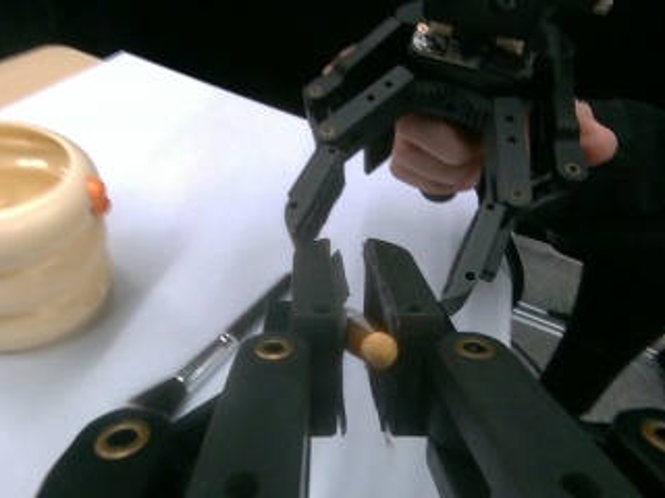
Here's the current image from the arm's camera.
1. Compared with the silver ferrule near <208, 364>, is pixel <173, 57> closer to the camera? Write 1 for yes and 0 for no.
0
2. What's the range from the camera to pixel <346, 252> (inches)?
15.1 in.
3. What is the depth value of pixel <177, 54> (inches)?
43.6 in.
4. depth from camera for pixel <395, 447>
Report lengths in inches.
10.6 in.
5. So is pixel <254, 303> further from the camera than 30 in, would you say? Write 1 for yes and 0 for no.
0
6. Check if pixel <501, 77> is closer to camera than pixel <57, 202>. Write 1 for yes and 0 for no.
1
